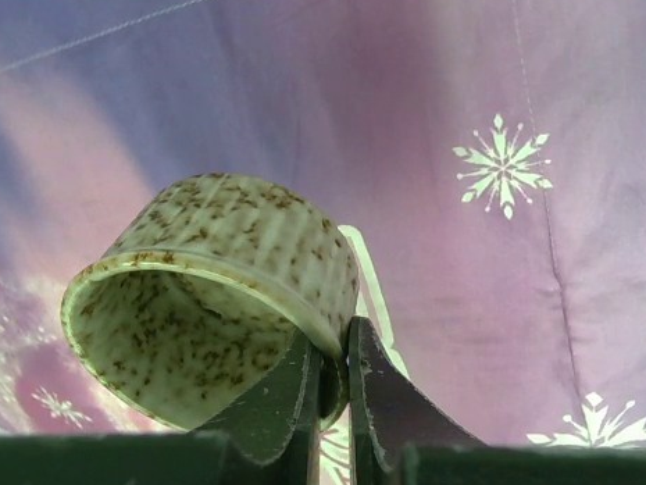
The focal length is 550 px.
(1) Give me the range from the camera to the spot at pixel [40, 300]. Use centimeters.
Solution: I'd say 31 cm.
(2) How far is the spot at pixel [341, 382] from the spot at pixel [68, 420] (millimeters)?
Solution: It comes to 349 mm.
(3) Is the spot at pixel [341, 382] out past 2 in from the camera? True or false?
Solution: true
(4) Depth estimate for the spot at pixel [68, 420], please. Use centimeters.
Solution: Its depth is about 38 cm.
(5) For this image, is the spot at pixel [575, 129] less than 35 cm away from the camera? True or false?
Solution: true
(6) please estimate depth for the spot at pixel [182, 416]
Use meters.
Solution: I'd estimate 0.15 m.
